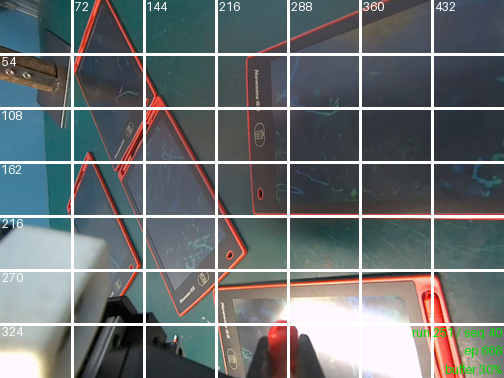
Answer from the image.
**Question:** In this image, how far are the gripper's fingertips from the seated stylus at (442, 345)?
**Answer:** 13.9cm, roughly.

